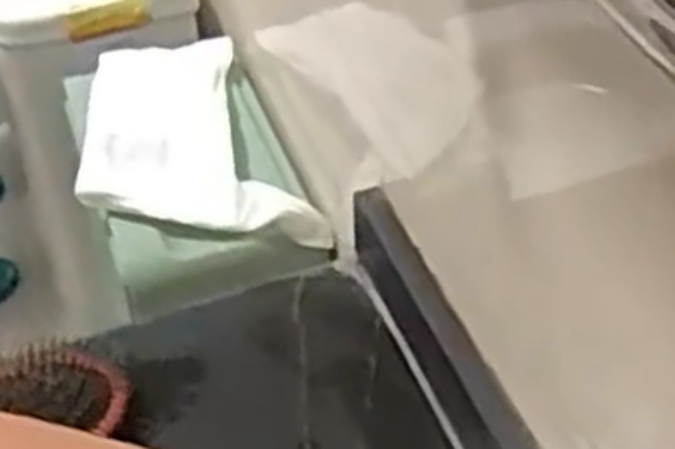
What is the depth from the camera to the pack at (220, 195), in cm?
82.4
